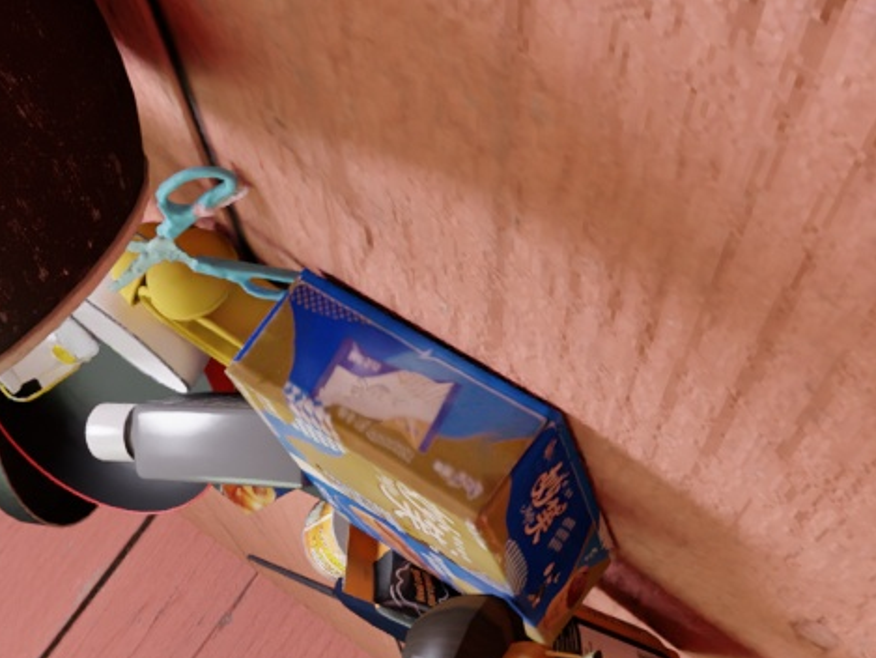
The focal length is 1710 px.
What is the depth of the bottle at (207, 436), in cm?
103.8
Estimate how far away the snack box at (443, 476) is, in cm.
87.8
